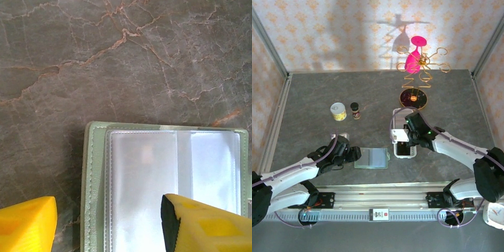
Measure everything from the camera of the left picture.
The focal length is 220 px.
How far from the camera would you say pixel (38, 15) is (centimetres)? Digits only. 11.5
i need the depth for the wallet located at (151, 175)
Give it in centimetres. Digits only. 13.9
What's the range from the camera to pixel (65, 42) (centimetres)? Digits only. 12.3
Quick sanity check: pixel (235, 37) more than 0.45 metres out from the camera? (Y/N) N
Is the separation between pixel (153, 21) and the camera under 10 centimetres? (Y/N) N
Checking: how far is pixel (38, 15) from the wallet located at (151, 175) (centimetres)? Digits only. 11.5
